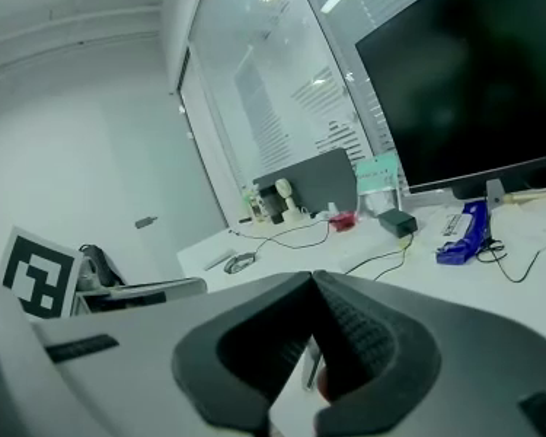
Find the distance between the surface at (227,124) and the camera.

Roughly 1.431 m from the viewpoint.

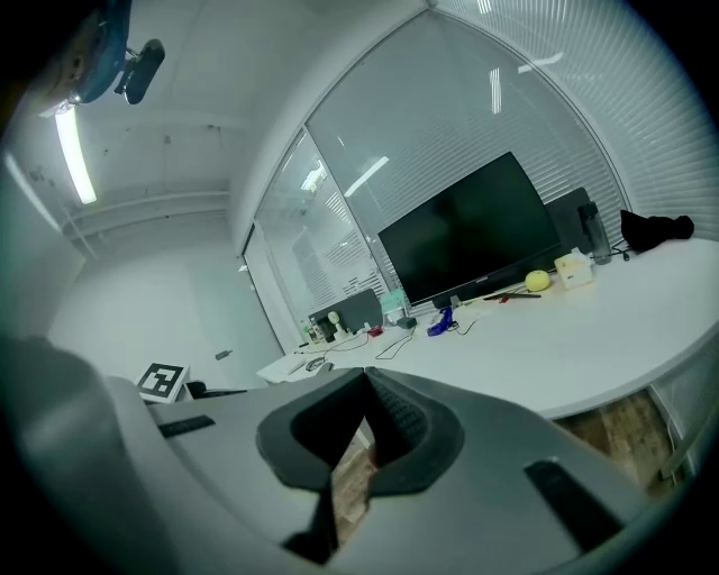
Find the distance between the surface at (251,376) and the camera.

Roughly 1.826 m from the viewpoint.

